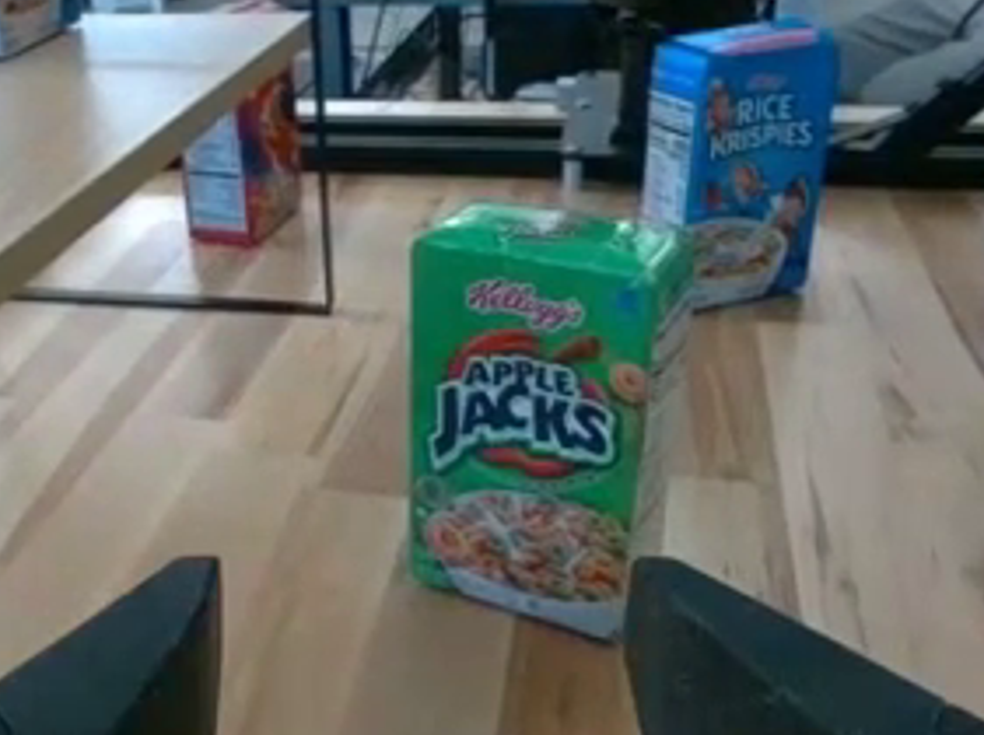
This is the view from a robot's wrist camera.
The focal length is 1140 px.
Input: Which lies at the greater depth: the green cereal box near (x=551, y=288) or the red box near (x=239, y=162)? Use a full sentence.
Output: When the green cereal box near (x=551, y=288) and the red box near (x=239, y=162) are compared by camera distance, the farther is the red box.
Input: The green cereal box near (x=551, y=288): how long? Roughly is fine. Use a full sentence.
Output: The overall length of the green cereal box near (x=551, y=288) works out to 12 cm.
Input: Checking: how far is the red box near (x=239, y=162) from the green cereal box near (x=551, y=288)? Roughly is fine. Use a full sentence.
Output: As the crow flies, the red box near (x=239, y=162) to the green cereal box near (x=551, y=288) is 37 cm.
